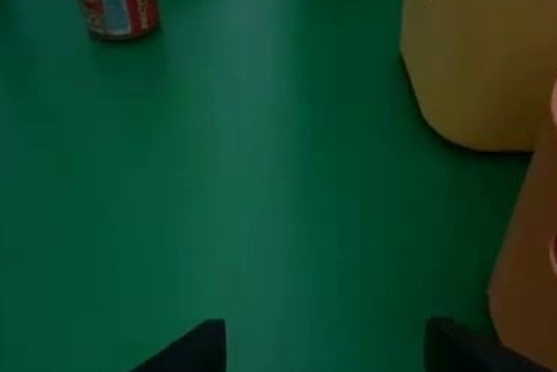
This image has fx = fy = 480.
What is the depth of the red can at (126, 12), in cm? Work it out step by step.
Real size ≈ 5.8 cm
Edges: (85, 12), (158, 12)
Apparent size = 158 − 85 = 73 px
Depth = focal length × real size ÷ apparent size = 480 × 5.8 ÷ 73 = 38.1 cm
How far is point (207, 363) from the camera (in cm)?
8.5
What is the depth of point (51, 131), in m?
0.34
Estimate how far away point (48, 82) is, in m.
0.37
